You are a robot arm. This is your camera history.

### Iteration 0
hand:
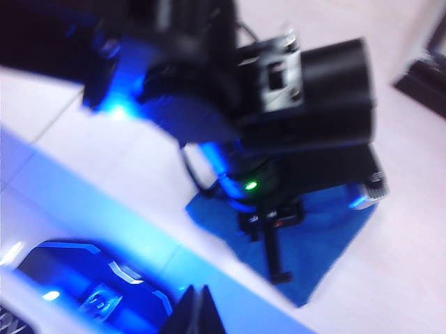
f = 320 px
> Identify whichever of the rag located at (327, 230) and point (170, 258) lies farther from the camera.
point (170, 258)
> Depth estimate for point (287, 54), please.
about 6.6 in
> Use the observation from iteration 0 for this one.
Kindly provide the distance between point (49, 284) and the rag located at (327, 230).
about 34.5 in

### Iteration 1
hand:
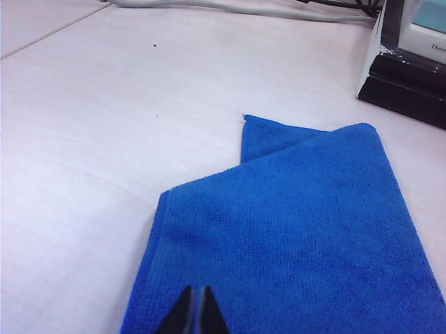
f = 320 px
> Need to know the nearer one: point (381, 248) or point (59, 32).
point (381, 248)
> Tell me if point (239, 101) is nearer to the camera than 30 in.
yes
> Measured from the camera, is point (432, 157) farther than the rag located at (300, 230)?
yes
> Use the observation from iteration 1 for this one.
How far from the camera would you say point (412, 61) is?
about 12.2 in
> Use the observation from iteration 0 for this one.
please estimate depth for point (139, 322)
about 35.2 in
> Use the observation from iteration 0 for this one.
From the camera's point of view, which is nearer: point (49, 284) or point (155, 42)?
point (155, 42)
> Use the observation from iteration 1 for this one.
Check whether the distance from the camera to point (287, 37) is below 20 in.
yes
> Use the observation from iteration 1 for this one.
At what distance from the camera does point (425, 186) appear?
about 10.2 in
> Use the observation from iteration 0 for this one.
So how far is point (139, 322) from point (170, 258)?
about 8.2 in
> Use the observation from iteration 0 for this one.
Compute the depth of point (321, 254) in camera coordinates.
about 13.3 in
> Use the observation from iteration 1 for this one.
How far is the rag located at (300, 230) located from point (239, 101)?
about 6.1 in
